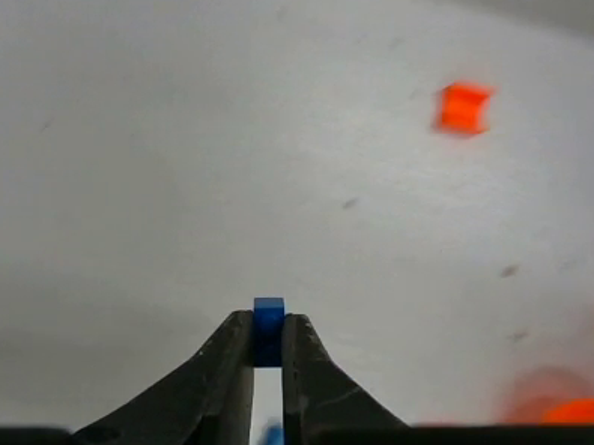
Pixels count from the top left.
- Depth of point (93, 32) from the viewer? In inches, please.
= 8.1
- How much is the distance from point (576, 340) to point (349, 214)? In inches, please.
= 4.3
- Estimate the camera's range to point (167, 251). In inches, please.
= 8.3
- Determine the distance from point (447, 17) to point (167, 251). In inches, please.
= 5.4
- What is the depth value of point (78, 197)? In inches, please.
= 8.1
